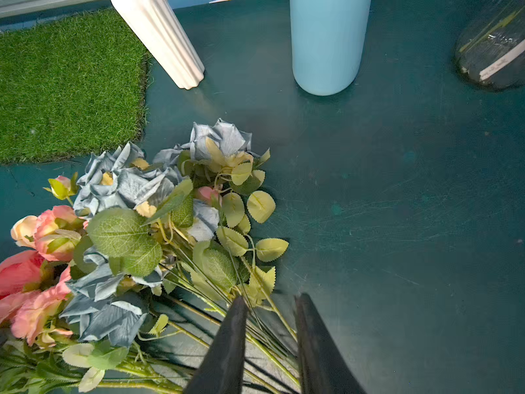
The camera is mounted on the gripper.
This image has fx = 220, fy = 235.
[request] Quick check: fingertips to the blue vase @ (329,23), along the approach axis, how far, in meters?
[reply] 0.222 m.
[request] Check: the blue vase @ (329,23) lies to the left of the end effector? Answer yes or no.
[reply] No.
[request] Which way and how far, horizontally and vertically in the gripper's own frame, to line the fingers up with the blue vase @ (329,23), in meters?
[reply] Right by 0.065 m and up by 0.127 m.
